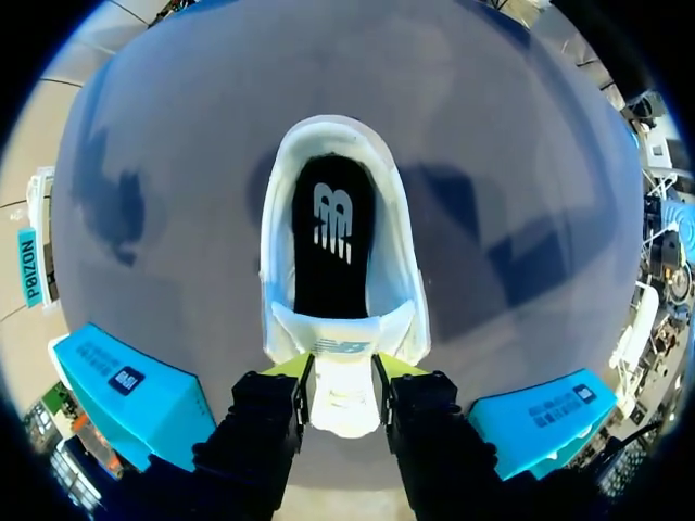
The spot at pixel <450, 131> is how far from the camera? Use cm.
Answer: Roughly 18.3 cm.
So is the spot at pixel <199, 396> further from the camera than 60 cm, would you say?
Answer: Nope.
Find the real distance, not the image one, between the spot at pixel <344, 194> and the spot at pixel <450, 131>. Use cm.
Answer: Roughly 13.5 cm.
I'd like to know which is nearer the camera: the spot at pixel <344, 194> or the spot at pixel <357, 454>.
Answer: The spot at pixel <344, 194>.
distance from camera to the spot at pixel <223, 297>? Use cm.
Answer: Roughly 22.4 cm.
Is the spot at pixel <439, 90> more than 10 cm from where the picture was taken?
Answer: Yep.
